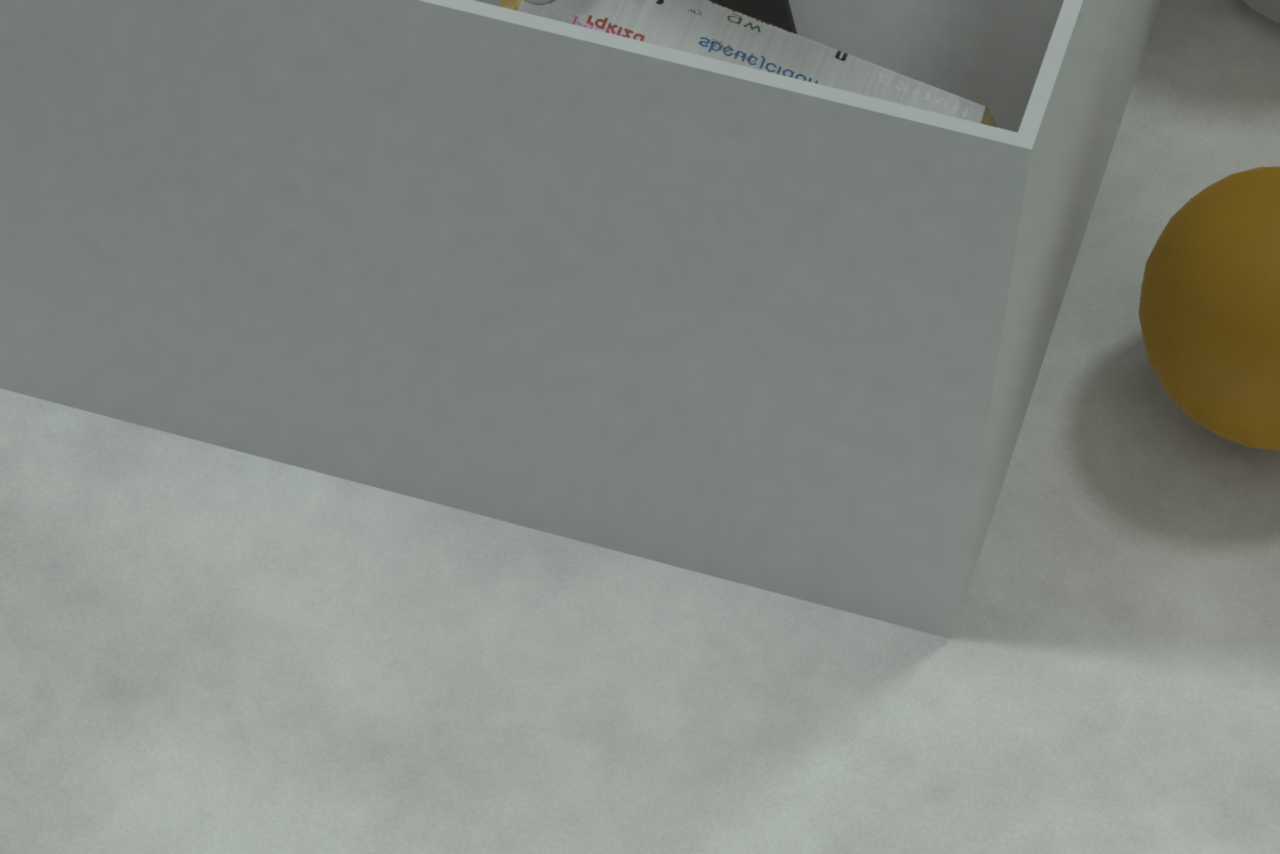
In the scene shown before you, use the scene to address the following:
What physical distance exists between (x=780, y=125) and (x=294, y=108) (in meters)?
0.118

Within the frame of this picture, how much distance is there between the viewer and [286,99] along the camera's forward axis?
0.956 m

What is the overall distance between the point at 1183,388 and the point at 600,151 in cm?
18.7

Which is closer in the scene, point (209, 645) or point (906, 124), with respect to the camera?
point (906, 124)

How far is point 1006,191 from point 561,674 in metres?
0.182

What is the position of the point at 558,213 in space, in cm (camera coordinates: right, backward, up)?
(-1.9, -95.6, 4.9)

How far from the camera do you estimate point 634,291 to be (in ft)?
3.176

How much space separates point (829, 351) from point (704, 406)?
4.1 centimetres

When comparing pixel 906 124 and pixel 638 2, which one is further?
pixel 638 2

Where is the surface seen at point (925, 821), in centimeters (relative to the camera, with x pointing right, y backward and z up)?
(6.8, -98.9, -9.3)

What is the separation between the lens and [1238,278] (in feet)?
3.367

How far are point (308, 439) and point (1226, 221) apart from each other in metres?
0.234

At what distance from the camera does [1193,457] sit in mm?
1068

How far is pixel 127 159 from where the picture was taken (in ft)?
3.238

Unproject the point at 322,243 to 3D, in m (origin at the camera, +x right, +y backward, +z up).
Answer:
(-0.075, -0.988, 0.043)

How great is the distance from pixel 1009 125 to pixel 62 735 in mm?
319

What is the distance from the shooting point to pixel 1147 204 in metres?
1.127

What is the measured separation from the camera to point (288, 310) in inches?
39.75

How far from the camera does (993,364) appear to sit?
0.950 meters

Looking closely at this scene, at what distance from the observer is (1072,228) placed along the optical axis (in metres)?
1.071
